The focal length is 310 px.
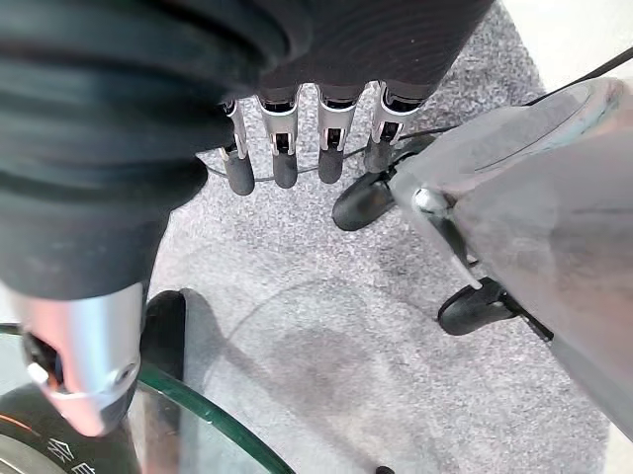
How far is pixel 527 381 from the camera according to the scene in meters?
0.594

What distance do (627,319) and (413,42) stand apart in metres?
0.094

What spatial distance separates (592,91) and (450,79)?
14.79 inches

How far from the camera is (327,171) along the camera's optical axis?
169 mm

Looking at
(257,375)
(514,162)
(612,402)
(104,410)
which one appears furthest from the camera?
(257,375)

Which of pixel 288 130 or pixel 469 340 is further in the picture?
pixel 469 340

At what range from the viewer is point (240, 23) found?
0.046 meters

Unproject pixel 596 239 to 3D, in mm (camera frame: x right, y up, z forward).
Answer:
(93, 4, 98)

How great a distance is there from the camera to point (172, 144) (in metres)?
0.048

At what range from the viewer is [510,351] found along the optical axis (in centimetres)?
58.2

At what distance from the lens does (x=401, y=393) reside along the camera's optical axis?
0.635 metres

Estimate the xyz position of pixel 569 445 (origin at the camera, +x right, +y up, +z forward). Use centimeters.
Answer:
(53.6, -39.0, 61.8)

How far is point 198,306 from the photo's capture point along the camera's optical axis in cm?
64.9

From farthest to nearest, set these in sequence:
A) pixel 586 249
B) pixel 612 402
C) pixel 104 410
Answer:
pixel 612 402 > pixel 586 249 > pixel 104 410

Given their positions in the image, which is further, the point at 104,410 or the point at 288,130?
the point at 288,130

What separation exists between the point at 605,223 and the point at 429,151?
0.620ft

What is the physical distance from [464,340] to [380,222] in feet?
0.910

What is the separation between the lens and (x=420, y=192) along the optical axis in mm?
215

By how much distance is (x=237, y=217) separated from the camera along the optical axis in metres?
0.582

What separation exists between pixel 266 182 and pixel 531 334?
555 mm

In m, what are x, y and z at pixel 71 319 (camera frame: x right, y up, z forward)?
(-0.040, -0.012, 0.054)

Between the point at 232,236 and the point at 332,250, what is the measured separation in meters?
0.192

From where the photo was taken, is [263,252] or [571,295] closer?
[571,295]
